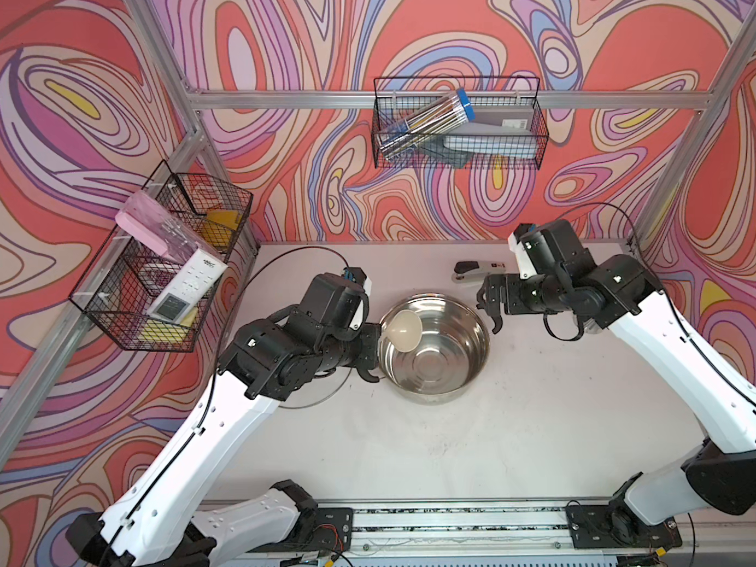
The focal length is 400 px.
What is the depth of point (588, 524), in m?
0.73
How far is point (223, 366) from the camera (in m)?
0.42
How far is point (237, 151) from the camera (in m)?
1.02
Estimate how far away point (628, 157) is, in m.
1.05
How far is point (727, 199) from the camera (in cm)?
88.0
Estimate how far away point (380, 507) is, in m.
0.78
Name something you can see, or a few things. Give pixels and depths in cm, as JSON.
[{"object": "yellow object in basket", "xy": [218, 227], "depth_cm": 79.0}, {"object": "pink case", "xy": [170, 233], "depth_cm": 73.4}, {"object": "white box in basket", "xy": [503, 130], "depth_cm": 90.0}, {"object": "pack of pencils", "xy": [456, 110], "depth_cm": 79.1}, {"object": "white calculator device", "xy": [176, 301], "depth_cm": 70.2}]
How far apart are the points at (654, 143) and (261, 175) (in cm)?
103.2
